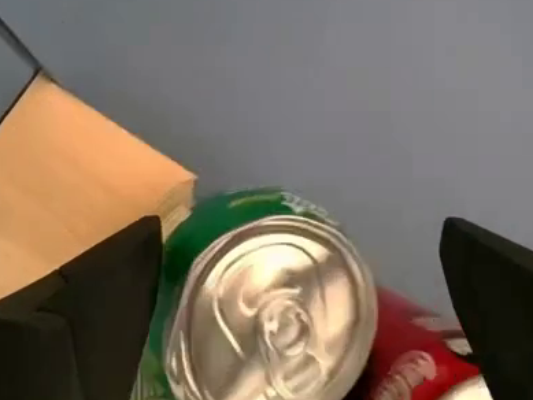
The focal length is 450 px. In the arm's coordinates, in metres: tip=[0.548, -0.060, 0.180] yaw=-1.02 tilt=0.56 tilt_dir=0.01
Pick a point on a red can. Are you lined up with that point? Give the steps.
Red can: pixel (421, 373)
Going straight down, the gripper lands at: (195, 223)
Gap right in the picture: about 0.043 m
Gap up in the picture: about -0.042 m
Picture right, in the arm's axes = (cos(yaw), sin(yaw)) = (cos(-1.02), sin(-1.02)) = (0.523, -0.852)
Picture up, in the arm's axes = (-sin(yaw), cos(yaw)) = (0.852, 0.523)
Move = gap right * picture right + gap up * picture up = 0.043 * (0.523, -0.852) + (-0.042) * (0.852, 0.523) = (-0.013, -0.059) m
Goal = tip + move = (0.548, -0.060) + (-0.013, -0.059) = (0.535, -0.119) m
Distance to move = sqrt((-0.013)^2 + (-0.059)^2) = 0.060 m
Lined up (within 0.02 m)? 0.060 >= 0.02, so no
